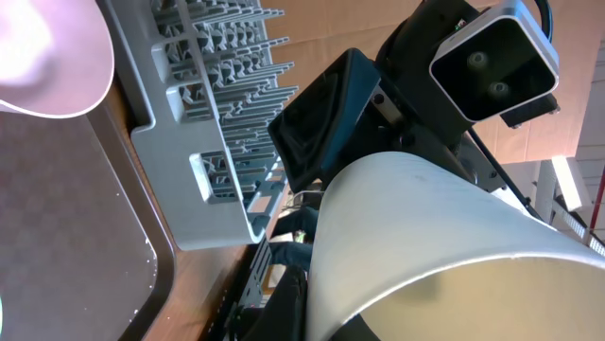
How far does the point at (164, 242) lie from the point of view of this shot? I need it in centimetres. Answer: 34.4 centimetres
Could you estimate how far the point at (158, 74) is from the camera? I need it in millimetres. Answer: 293 millimetres
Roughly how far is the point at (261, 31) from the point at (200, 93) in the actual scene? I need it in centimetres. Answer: 46.2 centimetres
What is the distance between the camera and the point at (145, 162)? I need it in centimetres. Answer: 33.5 centimetres
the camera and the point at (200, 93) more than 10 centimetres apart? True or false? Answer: true
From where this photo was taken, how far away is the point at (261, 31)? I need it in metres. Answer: 0.703 metres
